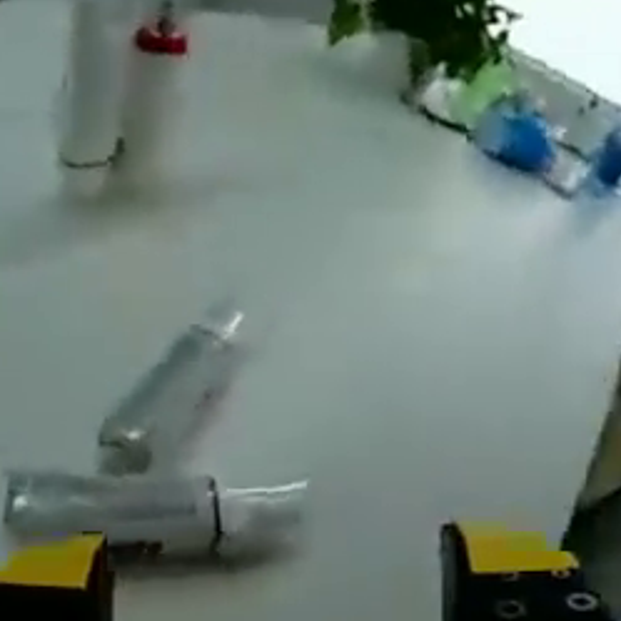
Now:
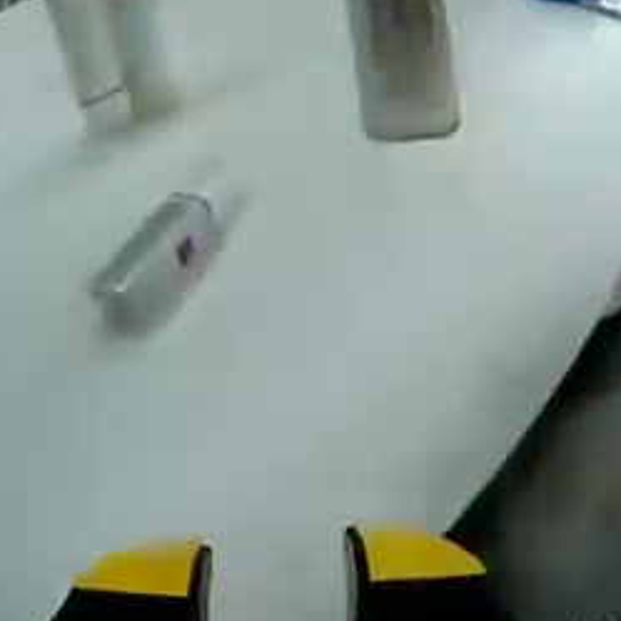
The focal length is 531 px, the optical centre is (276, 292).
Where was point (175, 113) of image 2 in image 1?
[162, 201]
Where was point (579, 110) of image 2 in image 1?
[538, 296]
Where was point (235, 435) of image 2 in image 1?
[265, 620]
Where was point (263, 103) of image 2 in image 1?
[252, 220]
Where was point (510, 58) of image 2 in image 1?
[476, 225]
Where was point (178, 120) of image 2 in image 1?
[165, 212]
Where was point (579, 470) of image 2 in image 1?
out of view
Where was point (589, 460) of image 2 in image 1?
out of view
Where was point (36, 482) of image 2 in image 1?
out of view
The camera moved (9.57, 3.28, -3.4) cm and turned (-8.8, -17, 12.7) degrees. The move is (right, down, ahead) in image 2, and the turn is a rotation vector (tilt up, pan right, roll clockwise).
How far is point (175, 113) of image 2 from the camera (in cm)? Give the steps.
Match in image 1: (162, 201)
Lens distortion: too large to triangulate
Estimated depth ≈ 43.8 cm
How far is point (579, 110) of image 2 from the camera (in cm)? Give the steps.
Match in image 1: (538, 296)
Lens distortion: too large to triangulate
Estimated depth ≈ 40.9 cm
